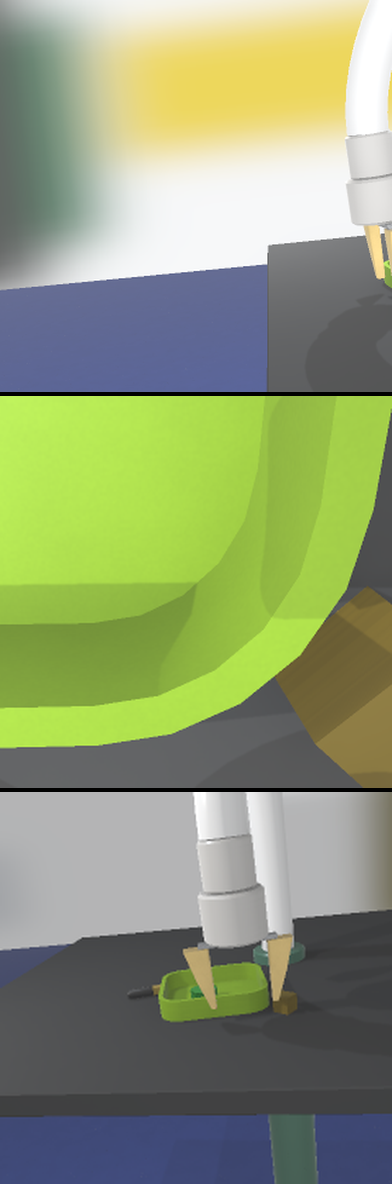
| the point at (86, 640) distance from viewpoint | 8.8 cm |
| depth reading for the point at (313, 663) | 9.9 cm |
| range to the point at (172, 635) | 8.5 cm |
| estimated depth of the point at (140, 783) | 11.2 cm |
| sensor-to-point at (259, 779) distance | 11.6 cm |
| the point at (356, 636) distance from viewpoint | 9.7 cm |
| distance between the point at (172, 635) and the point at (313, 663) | 2.8 cm |
